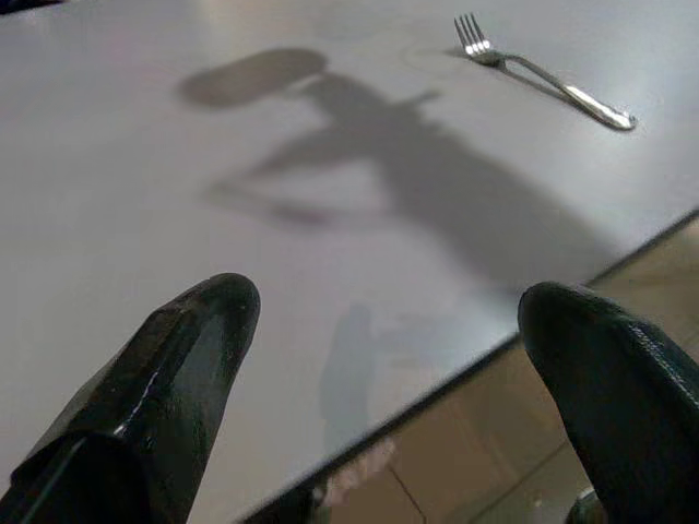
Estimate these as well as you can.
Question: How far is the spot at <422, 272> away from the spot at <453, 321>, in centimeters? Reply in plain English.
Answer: ~3.0 cm

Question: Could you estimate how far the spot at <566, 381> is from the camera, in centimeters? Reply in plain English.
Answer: Looks like 8.4 cm.

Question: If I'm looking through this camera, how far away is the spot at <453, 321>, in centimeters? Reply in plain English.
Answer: I'd say 19.0 cm.

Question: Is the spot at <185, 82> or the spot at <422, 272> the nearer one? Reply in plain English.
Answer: The spot at <422, 272>, I think.

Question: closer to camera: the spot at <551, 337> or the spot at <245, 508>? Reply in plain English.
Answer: the spot at <551, 337>

